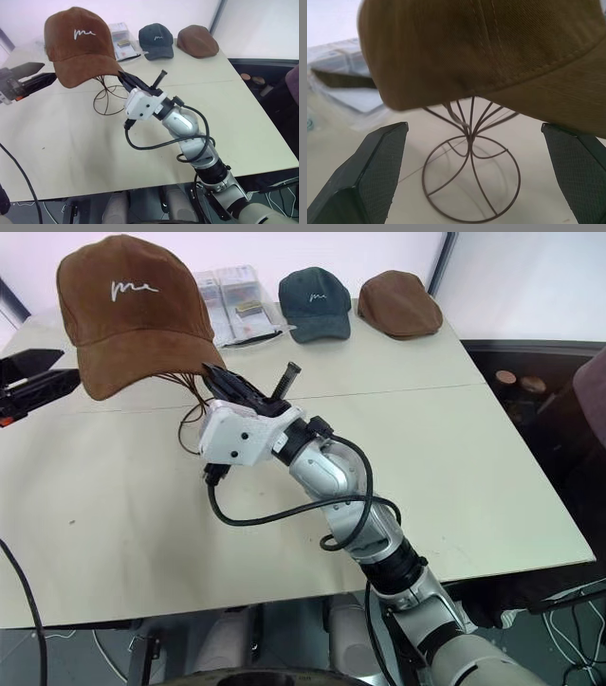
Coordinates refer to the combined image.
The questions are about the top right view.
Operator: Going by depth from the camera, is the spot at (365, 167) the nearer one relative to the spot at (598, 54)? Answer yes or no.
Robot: yes
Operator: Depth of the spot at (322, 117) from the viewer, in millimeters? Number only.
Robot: 385
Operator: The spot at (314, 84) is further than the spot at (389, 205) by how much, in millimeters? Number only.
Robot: 373
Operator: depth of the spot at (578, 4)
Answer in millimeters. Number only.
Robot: 79
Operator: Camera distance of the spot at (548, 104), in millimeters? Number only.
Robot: 87
